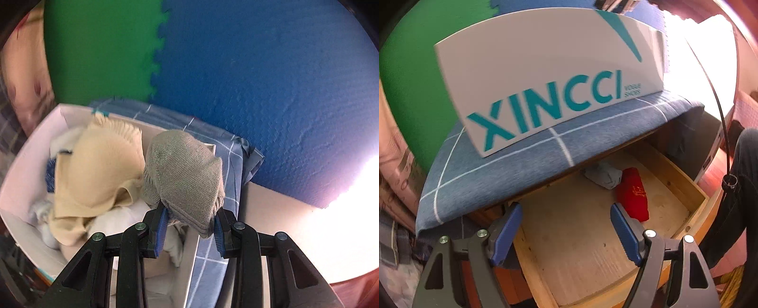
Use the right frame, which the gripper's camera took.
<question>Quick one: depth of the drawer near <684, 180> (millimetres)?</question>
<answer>~243 millimetres</answer>
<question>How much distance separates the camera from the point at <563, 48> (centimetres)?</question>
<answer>~9.6 centimetres</answer>
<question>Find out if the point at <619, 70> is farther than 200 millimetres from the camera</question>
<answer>no</answer>
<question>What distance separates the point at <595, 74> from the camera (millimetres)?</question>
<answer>~125 millimetres</answer>
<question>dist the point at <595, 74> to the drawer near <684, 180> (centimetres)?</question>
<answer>~28.7 centimetres</answer>
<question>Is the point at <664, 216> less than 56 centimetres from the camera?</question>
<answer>yes</answer>
